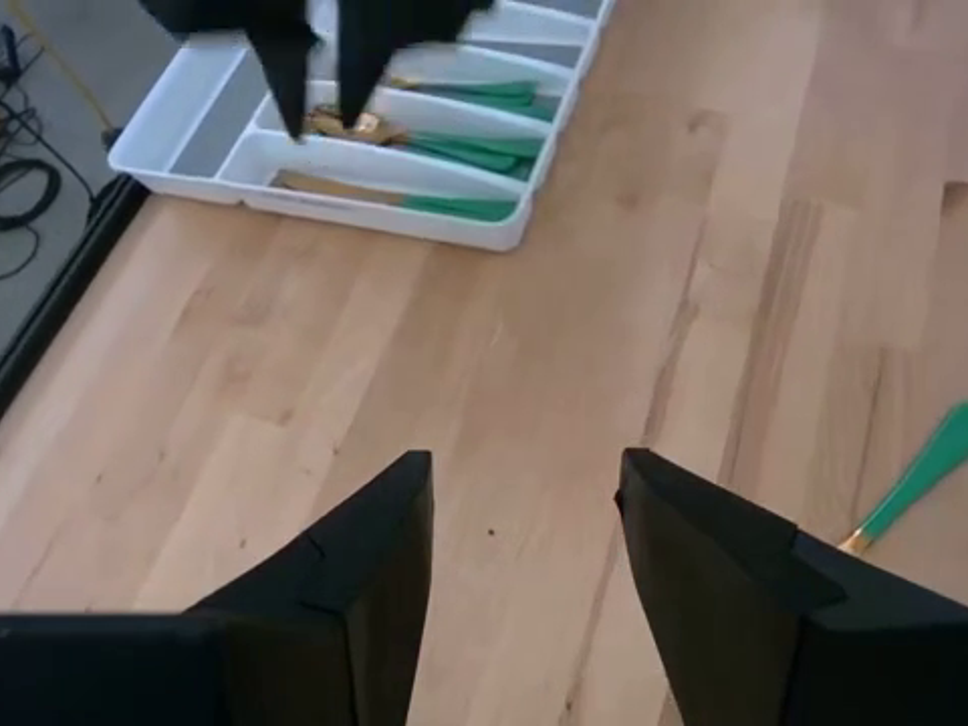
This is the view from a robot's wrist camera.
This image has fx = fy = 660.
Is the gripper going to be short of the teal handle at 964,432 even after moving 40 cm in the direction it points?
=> No
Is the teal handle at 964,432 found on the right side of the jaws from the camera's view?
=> Yes
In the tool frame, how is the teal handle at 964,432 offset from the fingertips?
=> 26.6 cm right, then 9.8 cm down, then 22.6 cm forward
